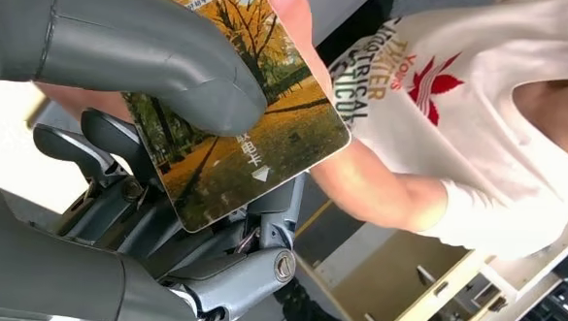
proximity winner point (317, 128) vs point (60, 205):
point (317, 128)
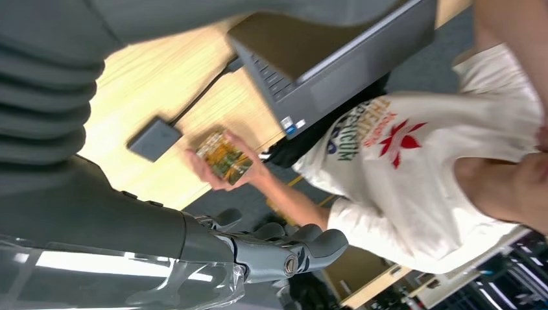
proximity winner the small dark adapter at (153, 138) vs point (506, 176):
the small dark adapter at (153, 138)
